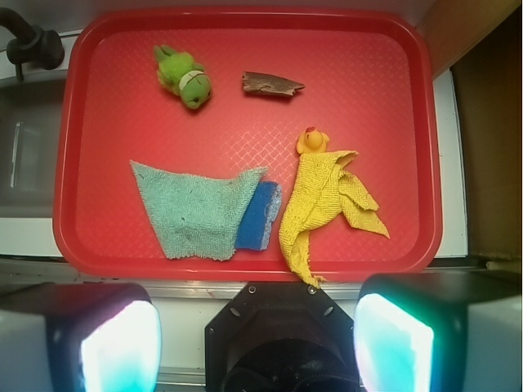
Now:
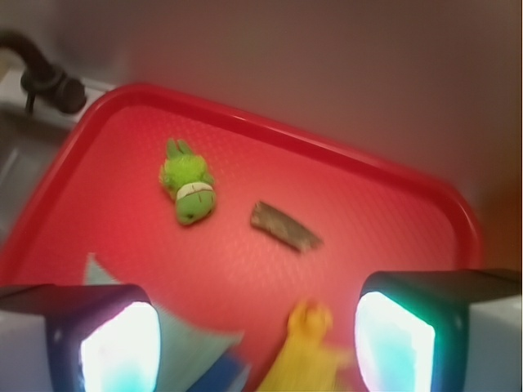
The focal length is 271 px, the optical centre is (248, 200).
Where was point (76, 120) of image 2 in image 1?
[64, 67]
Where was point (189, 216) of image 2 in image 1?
[196, 100]
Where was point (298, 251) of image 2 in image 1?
[287, 99]
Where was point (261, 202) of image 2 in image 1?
[246, 72]
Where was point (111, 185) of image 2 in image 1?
[121, 105]
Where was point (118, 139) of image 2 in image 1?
[108, 68]
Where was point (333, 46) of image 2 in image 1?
out of view
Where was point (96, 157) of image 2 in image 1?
[97, 89]
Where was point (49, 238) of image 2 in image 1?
[89, 164]
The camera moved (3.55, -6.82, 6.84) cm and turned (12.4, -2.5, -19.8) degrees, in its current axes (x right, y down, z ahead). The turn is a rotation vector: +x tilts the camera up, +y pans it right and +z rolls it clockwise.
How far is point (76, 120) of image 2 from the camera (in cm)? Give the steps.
In image 1: (64, 67)
Lens distortion: too large to triangulate
Depth by eye ≈ 29.3 cm
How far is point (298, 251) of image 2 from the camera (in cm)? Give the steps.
In image 1: (287, 99)
Lens distortion: small
Without the rotation = (287, 99) rotated by (-12.4, 2.5, 19.8) degrees = (318, 180)
Shift in y = 180 - 251 = -71 px
Pixels from centre = 180 - 200 = -20 px
Depth = (focal length · move down - pixels from centre · move ahead) / shift = (271 · (-6.82) - (-20) · 6.84) / (-71) = (-1848.22 - (-136.8)) / (-71) = -1711.42 / (-71) = 24.1 cm
